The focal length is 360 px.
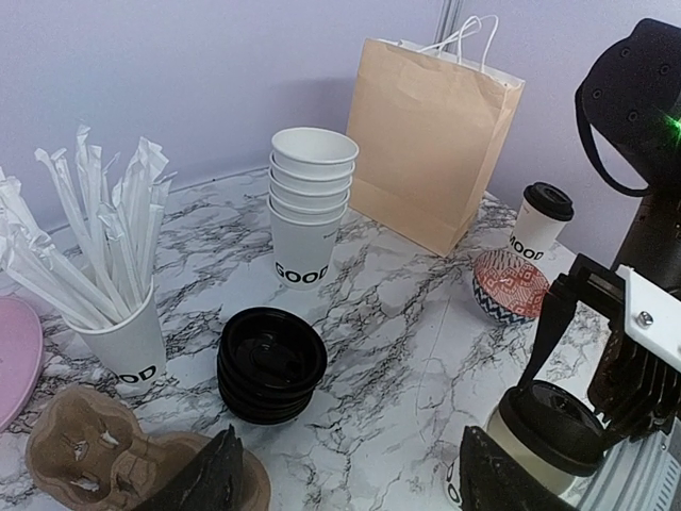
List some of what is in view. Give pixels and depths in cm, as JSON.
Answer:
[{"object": "brown bag", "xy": [432, 138], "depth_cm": 44.6}]

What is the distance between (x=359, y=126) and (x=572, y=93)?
0.455m

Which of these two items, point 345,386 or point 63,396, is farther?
point 345,386

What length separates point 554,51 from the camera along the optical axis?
1.820 feet

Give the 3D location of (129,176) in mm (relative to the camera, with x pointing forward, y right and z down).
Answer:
(199, -141, -56)

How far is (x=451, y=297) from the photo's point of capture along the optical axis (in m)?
0.467

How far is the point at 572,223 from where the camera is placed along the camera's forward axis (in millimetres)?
657

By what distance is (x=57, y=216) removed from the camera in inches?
17.92

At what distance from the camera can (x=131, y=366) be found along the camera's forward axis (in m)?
0.273

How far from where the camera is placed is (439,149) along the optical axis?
1.465 feet

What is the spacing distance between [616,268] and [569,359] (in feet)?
0.997

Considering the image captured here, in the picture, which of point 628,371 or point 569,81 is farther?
point 569,81

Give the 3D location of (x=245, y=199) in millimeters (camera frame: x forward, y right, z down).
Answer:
(567, -168, -103)

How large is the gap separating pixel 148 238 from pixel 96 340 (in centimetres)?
9.7

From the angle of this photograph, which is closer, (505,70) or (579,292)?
(579,292)

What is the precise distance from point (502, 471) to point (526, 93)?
30.94 inches

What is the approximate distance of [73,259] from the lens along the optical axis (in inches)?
16.09

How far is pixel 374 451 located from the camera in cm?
29.9
